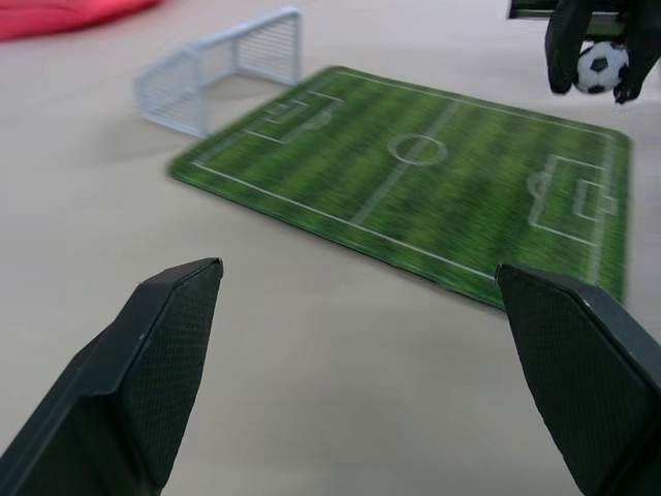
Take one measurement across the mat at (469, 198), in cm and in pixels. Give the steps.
True span ≈ 23.4 cm
Edge pixels: (207, 139), (627, 235)
Apparent span = √((627 - 207)² + (235 - 139)²) = 431 px
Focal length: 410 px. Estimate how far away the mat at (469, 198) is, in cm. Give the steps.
Depth = focal length × true span / apparent span = 410 × 23.4 / 431 = 22.3 cm
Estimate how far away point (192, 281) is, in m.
0.08
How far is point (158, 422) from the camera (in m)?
0.07
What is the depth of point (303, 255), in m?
0.18
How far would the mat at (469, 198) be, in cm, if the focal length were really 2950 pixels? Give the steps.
Depth = focal length × true span / apparent span = 2950 × 23.4 / 431 = 160.2 cm
